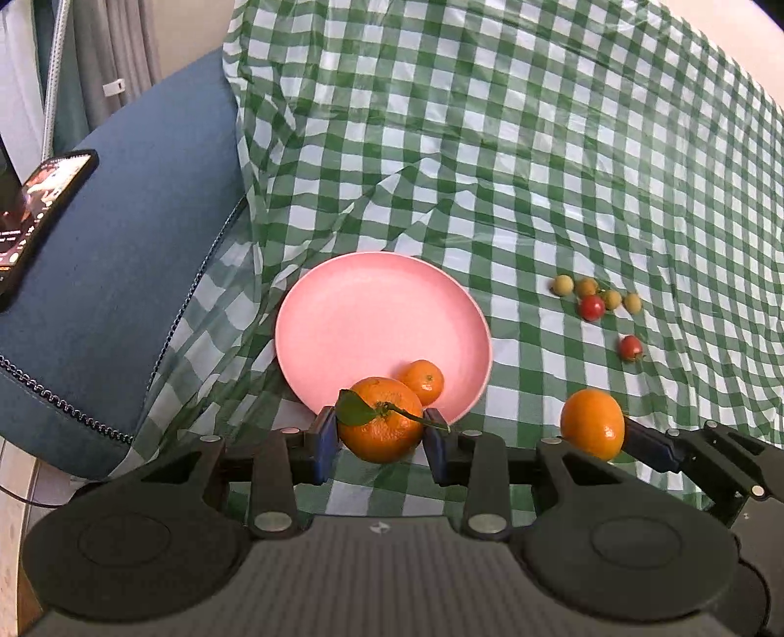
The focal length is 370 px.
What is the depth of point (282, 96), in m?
0.414
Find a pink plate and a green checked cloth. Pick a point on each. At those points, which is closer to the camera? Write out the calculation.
Pink plate: at (363, 315), depth ~ 35.6 cm
Green checked cloth: at (513, 144), depth ~ 51.0 cm
Comparison: 35.6 < 51.0
Closer to the camera: pink plate
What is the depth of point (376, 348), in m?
0.340
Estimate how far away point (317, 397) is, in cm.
29.4
